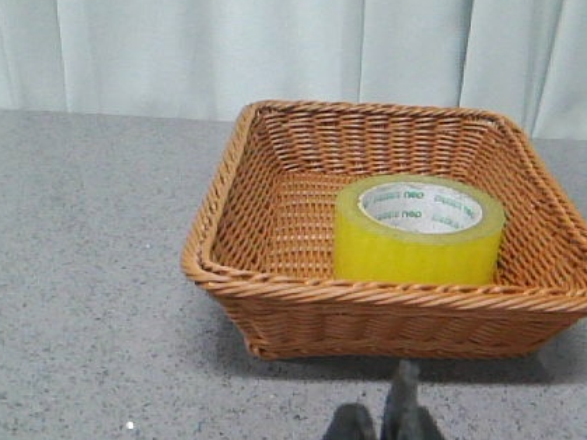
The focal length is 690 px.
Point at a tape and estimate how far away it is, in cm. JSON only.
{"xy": [377, 241], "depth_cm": 40.6}
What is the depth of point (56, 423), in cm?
34.0
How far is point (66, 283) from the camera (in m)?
0.452
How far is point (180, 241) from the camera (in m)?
0.518
